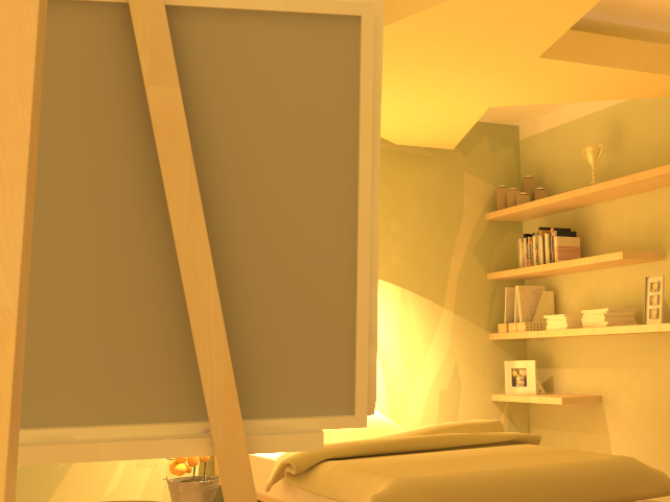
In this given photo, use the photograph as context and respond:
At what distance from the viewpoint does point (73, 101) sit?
145 cm

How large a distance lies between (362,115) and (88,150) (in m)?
0.43

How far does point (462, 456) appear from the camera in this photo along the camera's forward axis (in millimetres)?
3765

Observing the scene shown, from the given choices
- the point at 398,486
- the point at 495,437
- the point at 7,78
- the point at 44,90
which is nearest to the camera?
the point at 7,78

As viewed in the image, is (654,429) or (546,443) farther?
(546,443)

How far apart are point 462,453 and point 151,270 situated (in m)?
2.66

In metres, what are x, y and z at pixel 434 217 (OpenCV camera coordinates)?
(0.64, -0.22, 5.98)

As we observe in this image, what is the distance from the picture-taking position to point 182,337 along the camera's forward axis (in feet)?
4.97

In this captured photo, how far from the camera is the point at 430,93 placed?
465 centimetres

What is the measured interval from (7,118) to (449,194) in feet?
16.9

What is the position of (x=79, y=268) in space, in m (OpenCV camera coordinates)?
(-0.40, 0.03, 1.48)

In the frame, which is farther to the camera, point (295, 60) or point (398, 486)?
point (398, 486)

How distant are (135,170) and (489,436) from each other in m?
3.03

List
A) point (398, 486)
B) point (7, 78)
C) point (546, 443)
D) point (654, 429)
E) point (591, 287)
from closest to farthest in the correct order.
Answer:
point (7, 78) < point (398, 486) < point (654, 429) < point (591, 287) < point (546, 443)

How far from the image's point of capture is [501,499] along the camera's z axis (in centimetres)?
322

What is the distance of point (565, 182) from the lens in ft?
19.1

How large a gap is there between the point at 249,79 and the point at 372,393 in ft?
1.84

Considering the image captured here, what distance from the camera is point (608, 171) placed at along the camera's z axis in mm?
5460

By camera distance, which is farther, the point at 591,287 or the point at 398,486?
the point at 591,287

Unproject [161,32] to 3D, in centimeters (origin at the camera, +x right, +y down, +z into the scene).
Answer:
(-25, -32, 140)

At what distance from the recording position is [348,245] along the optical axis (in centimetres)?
154

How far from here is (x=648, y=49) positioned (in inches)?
171

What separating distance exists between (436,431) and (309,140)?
311 cm
